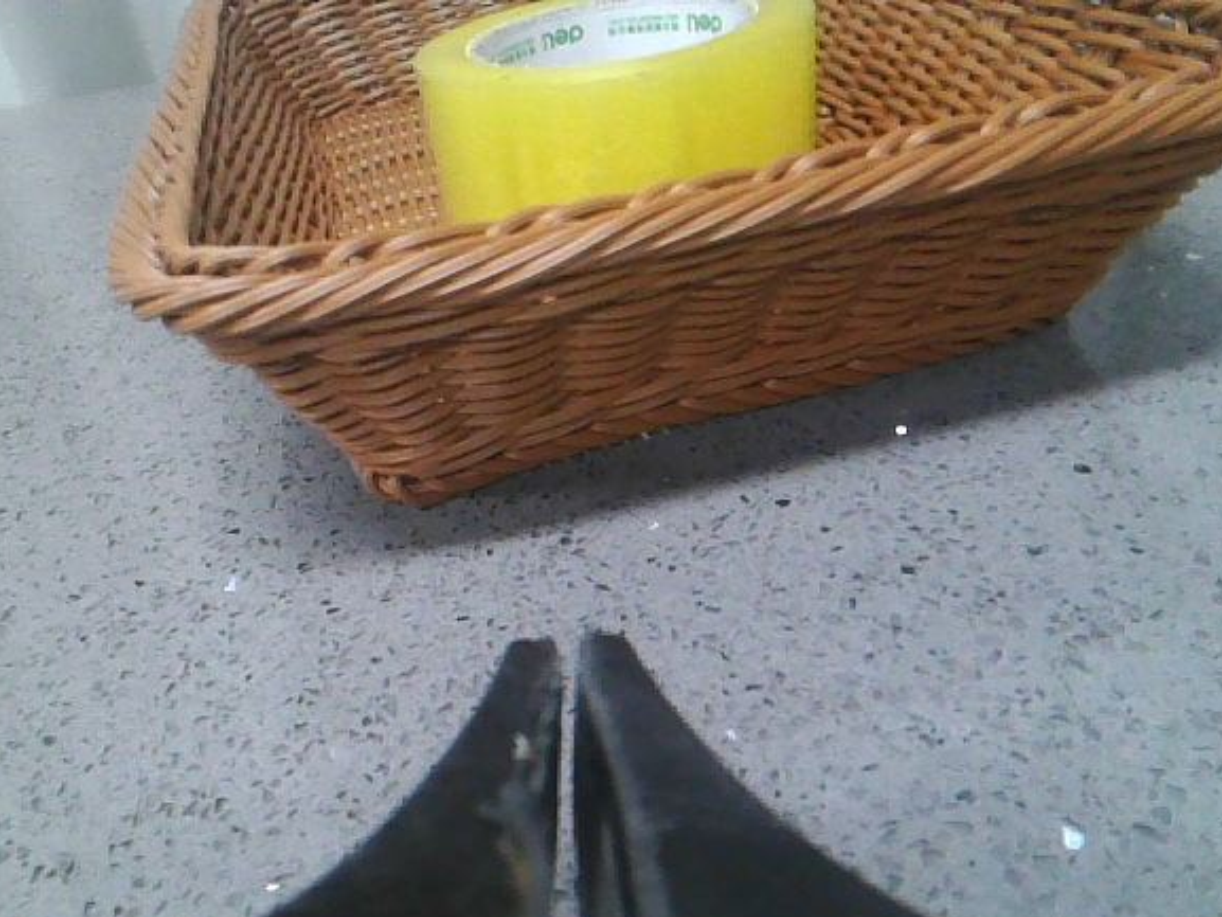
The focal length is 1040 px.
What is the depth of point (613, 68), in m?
0.239
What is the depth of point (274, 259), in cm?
16.9
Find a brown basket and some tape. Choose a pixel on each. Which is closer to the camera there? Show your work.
Brown basket: pixel (1007, 138), depth: about 17.8 cm
Tape: pixel (560, 100), depth: about 24.1 cm
Comparison: 17.8 < 24.1
Answer: brown basket
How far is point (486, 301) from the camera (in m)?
0.172
